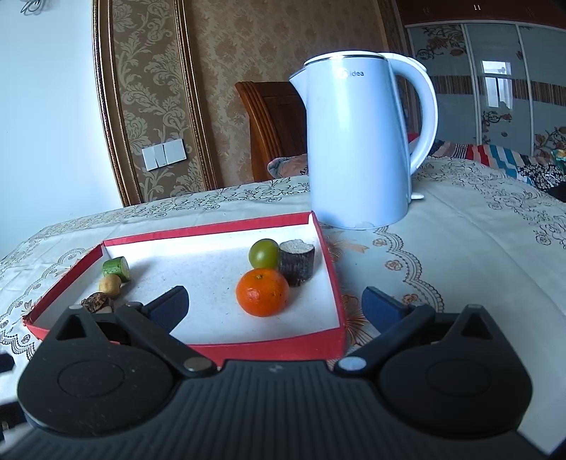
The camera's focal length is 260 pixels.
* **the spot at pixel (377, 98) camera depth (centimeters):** 28.1
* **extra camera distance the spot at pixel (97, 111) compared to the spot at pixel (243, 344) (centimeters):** 59.5
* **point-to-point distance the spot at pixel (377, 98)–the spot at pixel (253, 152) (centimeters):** 100.1
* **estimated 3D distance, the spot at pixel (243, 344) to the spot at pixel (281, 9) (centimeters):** 171.7
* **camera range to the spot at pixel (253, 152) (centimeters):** 123.6
